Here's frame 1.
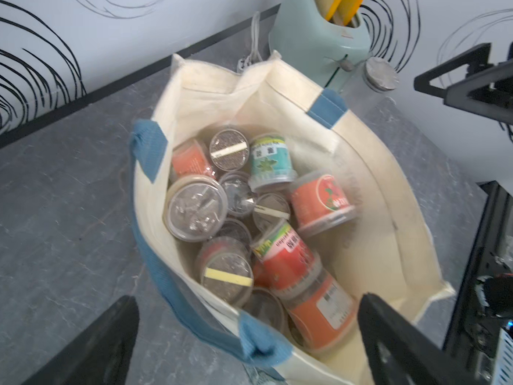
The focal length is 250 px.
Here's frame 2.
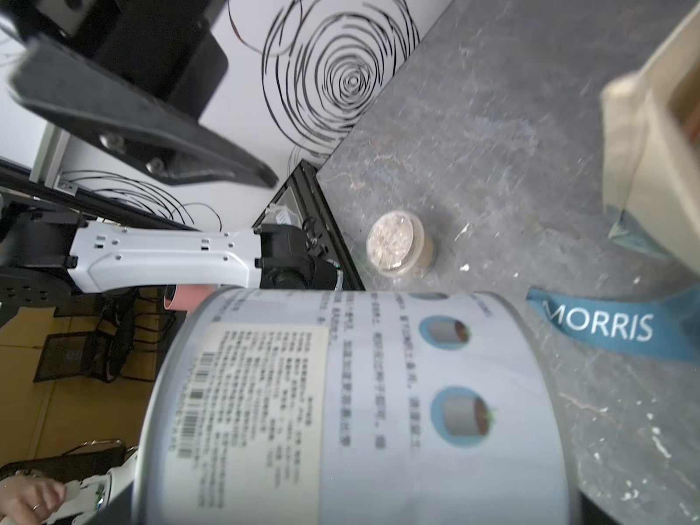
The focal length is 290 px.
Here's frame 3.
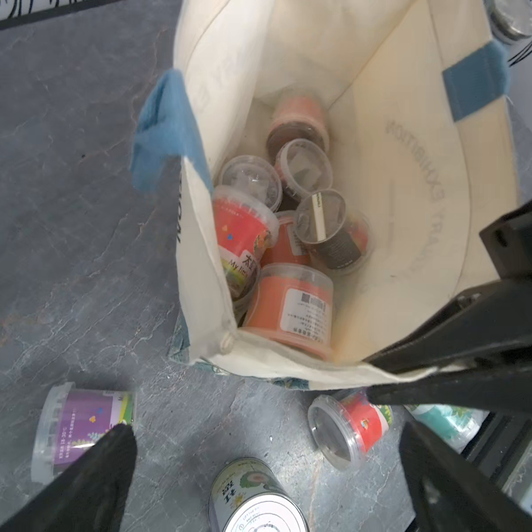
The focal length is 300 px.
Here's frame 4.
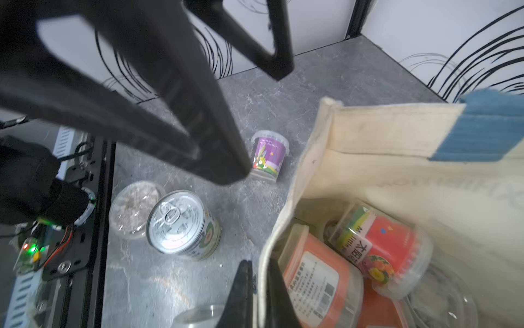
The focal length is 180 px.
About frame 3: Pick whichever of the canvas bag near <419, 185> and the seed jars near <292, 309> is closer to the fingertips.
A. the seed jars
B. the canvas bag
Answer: A. the seed jars
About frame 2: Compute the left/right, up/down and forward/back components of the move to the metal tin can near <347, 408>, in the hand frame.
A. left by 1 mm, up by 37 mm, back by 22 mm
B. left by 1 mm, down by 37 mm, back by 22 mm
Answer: A. left by 1 mm, up by 37 mm, back by 22 mm
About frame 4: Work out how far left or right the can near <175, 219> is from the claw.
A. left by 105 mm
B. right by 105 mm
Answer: A. left by 105 mm
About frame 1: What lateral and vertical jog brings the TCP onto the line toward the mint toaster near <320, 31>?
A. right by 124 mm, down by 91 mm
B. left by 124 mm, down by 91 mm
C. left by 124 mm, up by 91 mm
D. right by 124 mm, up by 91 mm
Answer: D. right by 124 mm, up by 91 mm
